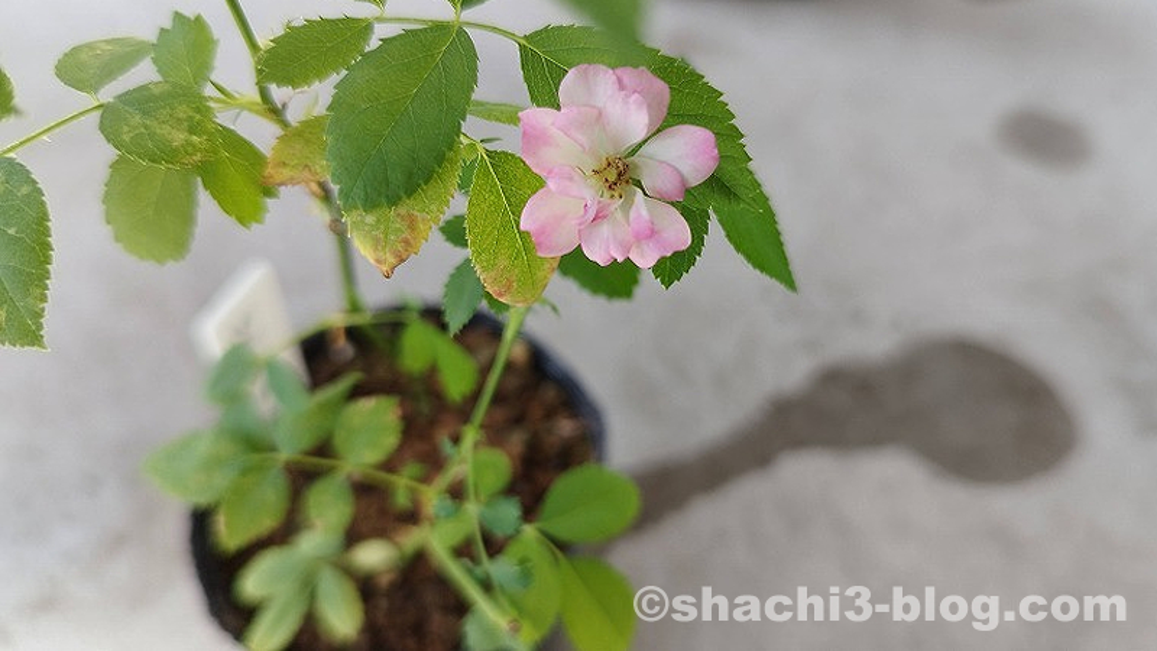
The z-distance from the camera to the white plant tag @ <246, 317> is 39 centimeters.
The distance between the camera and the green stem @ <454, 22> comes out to 24 centimeters.
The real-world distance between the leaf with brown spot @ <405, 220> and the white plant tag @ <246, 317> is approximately 16 centimeters.
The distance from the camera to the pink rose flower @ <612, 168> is 24 centimeters.
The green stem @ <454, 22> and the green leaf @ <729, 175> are 5 centimeters apart.
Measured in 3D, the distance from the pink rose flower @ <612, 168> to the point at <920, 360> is 31 centimeters.
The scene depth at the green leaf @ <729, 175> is 24 centimeters.
